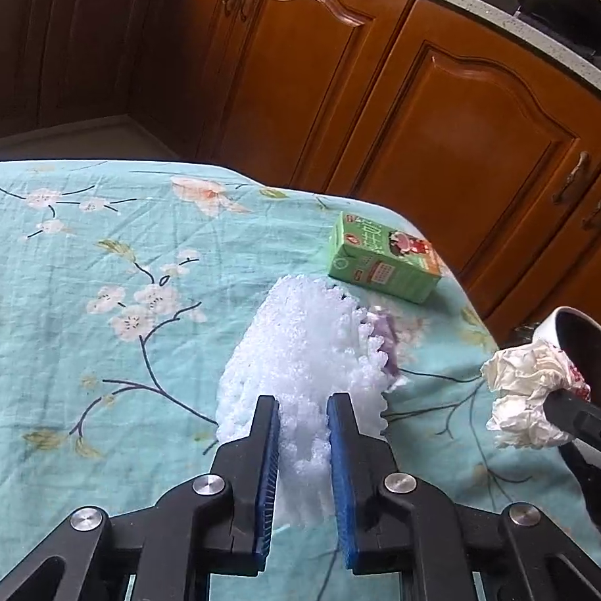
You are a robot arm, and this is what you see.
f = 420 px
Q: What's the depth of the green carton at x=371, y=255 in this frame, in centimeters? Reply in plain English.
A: The green carton at x=371, y=255 sits 31.0 cm from the camera.
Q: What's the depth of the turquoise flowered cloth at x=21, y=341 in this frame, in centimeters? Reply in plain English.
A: The turquoise flowered cloth at x=21, y=341 sits 18.9 cm from the camera.
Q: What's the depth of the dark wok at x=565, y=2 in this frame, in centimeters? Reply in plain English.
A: The dark wok at x=565, y=2 sits 55.0 cm from the camera.
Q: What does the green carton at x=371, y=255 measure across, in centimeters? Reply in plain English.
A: The green carton at x=371, y=255 has a width of 5.2 cm.
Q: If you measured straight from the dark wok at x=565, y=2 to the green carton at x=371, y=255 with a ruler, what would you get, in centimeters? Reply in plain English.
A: From the dark wok at x=565, y=2 to the green carton at x=371, y=255 it is 74.7 cm.
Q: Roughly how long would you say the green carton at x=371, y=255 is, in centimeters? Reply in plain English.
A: The length of the green carton at x=371, y=255 is about 9.1 cm.
